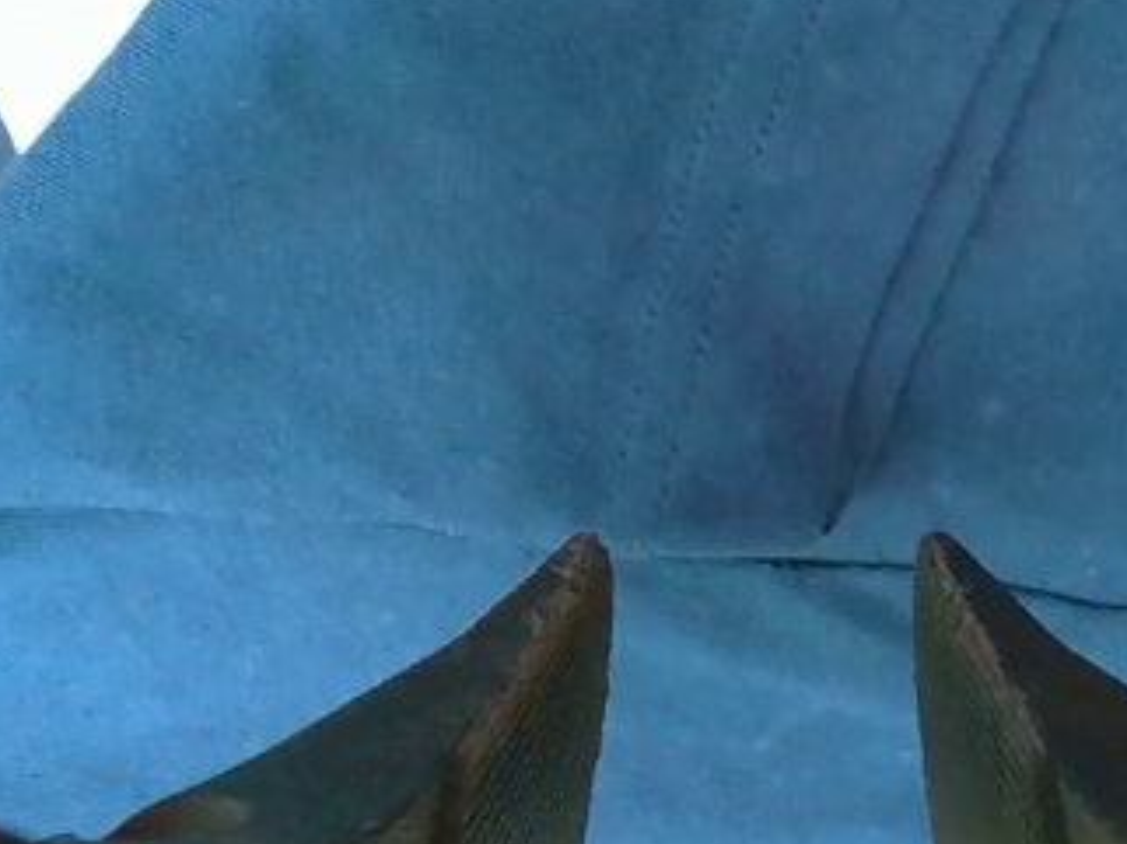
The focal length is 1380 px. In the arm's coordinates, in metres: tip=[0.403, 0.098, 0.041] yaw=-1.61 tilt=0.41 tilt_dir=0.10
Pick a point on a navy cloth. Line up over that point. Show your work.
Navy cloth: at (775, 78)
Going straight down, the gripper lands at: (770, 465)
Offset right in the picture: about 0.000 m
Offset up in the picture: about 0.047 m
Picture right, in the arm's axes = (cos(yaw), sin(yaw)) = (cos(-1.61), sin(-1.61)) = (-0.039, -0.999)
Picture up, in the arm's axes = (-sin(yaw), cos(yaw)) = (0.999, -0.039)
Move = offset right * picture right + offset up * picture up = 0.000 * (-0.039, -0.999) + 0.047 * (0.999, -0.039) = (0.047, -0.002) m
New position = tip + move = (0.403, 0.098) + (0.047, -0.002) = (0.450, 0.096) m
Distance to move = sqrt(0.047^2 + (-0.002)^2) = 0.047 m
Already lined up (within 0.02 m)? 0.047 >= 0.02, so no
